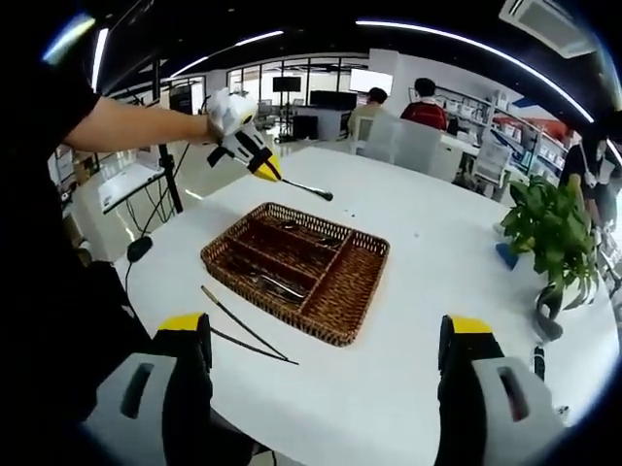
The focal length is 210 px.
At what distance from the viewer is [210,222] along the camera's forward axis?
22.15 inches

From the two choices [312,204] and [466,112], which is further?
[466,112]

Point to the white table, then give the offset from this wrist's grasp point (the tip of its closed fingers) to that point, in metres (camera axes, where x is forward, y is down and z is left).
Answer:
(428,252), offset (0.401, 0.020, -0.290)

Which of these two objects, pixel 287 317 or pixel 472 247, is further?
pixel 472 247

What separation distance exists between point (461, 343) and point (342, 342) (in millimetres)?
271

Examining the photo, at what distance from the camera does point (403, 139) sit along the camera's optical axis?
3.556 feet

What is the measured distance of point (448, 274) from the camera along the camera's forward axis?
0.458 m

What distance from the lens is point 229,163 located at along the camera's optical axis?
3156 millimetres

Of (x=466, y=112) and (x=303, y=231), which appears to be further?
(x=466, y=112)

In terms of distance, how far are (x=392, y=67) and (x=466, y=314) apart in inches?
204.08

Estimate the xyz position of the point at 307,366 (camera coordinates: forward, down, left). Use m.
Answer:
(0.268, 0.222, 0.024)

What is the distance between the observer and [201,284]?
377 mm

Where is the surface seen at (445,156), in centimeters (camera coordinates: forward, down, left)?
(225.0, -92.4, -162.8)

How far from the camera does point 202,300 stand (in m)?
0.346

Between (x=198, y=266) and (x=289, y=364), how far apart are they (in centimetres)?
31.2

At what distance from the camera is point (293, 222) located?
54.2cm

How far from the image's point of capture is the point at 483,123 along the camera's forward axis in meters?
2.951

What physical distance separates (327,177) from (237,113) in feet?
1.929

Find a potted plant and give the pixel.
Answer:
(552, 242)
